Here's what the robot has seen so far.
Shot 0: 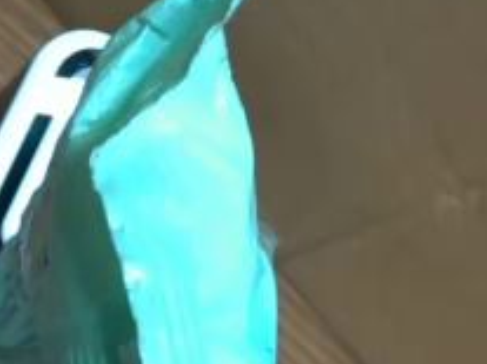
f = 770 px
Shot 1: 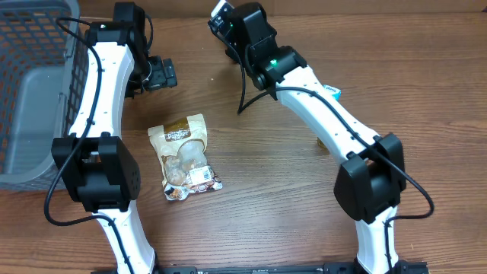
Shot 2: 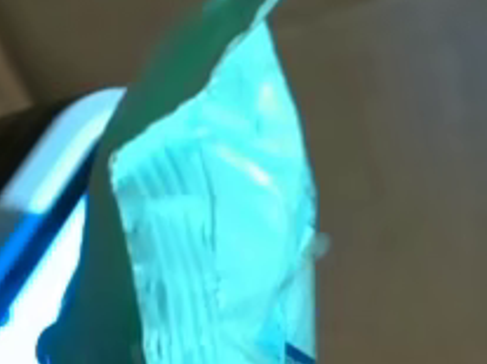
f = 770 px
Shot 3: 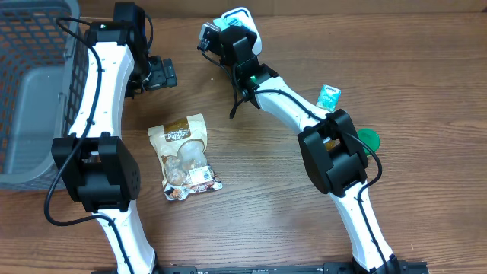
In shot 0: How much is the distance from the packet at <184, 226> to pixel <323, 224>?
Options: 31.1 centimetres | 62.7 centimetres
31.1 centimetres
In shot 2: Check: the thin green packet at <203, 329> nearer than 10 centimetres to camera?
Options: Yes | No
Yes
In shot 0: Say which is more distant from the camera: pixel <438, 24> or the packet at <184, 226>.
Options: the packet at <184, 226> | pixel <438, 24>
pixel <438, 24>
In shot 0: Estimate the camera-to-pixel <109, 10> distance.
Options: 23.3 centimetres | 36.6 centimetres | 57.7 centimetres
36.6 centimetres
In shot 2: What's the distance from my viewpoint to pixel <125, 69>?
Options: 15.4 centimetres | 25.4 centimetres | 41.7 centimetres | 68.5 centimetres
25.4 centimetres
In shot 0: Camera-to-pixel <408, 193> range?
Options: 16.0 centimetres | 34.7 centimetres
34.7 centimetres
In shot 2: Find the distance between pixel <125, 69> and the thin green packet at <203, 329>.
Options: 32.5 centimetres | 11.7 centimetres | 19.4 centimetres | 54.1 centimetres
19.4 centimetres
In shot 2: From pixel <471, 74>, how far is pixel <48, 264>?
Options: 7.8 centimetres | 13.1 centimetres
13.1 centimetres
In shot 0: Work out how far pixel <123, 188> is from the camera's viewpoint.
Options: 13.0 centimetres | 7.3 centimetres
7.3 centimetres
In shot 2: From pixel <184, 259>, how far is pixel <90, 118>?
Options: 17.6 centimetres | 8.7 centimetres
8.7 centimetres
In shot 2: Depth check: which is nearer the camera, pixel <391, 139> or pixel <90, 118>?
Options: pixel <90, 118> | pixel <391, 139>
pixel <90, 118>
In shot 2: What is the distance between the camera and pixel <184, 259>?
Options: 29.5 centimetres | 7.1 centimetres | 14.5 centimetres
7.1 centimetres
